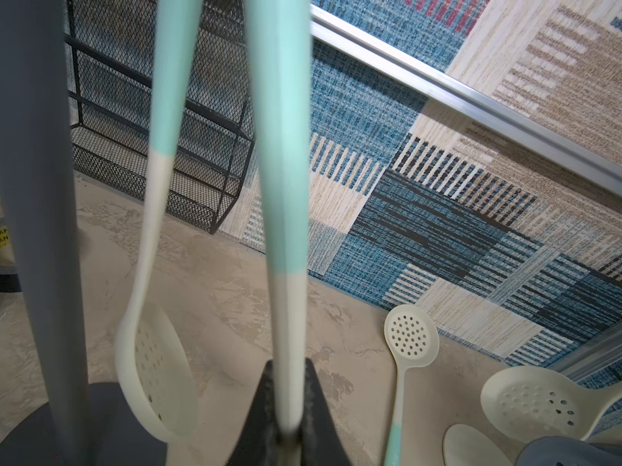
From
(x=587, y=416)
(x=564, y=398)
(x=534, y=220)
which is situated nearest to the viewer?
(x=587, y=416)

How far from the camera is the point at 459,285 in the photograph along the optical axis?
0.58 m

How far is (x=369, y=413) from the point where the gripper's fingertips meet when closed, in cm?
37.1

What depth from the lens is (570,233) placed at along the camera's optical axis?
1.649 ft

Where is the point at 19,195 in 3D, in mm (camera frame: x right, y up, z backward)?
(-89, 11, -71)

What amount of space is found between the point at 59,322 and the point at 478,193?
22.10 inches

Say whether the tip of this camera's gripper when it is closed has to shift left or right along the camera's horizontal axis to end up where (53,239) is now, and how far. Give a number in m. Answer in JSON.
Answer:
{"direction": "left", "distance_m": 0.086}

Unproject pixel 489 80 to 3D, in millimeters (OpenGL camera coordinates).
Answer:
(252, 203, -398)

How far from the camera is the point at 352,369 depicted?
438 mm

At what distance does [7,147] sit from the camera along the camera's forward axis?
0.206 ft

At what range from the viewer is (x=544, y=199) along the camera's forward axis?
480 millimetres

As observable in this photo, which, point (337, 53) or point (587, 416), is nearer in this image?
point (587, 416)

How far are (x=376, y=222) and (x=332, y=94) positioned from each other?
9.16 inches

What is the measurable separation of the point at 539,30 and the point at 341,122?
0.27m

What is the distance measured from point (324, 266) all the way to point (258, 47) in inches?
21.90

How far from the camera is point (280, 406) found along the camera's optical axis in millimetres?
68

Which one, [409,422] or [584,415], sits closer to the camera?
[584,415]

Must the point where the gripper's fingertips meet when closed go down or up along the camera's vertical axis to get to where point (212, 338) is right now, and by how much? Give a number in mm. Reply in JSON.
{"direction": "down", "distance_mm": 91}

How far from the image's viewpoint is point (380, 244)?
551 millimetres

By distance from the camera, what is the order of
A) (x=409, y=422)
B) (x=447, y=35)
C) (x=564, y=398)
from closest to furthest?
(x=564, y=398)
(x=447, y=35)
(x=409, y=422)

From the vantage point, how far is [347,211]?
523mm

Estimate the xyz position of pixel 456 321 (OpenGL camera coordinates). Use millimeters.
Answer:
(323, -186, -626)

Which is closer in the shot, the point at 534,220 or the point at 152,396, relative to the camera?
the point at 152,396

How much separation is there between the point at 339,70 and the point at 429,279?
1.379ft

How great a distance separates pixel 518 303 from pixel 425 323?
0.21 m

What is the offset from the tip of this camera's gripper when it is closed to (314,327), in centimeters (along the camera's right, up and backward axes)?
(1.3, -10.5, -37.1)

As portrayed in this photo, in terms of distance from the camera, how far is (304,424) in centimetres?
6.9
